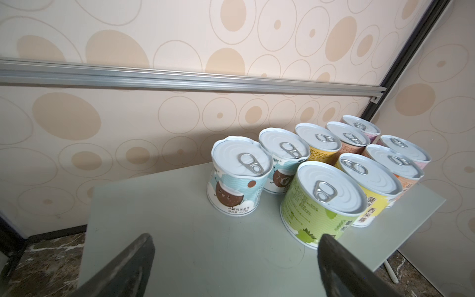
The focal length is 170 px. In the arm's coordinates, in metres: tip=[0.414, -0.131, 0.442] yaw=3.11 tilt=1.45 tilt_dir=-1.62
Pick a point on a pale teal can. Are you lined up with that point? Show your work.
Pale teal can: pixel (236, 180)
Where the gripper would land, going straight down: below the picture
Offset right in the picture ~ 0.008 m
Offset up in the picture ~ 0.076 m
Picture right, in the arm's axes = (cos(yaw), sin(yaw)) = (cos(3.11), sin(3.11)) = (-1.000, 0.032)
Picture up, in the arm's axes = (-sin(yaw), cos(yaw)) = (-0.032, -1.000)
Move = offset right * picture right + offset up * picture up = 0.008 * (-1.000, 0.032) + 0.076 * (-0.032, -1.000) = (-0.010, -0.076) m
Target = tip + move = (0.414, -0.131) + (-0.010, -0.076) = (0.404, -0.207) m
Length of the move = sqrt((-0.010)**2 + (-0.076)**2) = 0.077 m
Lined up (within 0.02 m)? 0.077 >= 0.02, so no
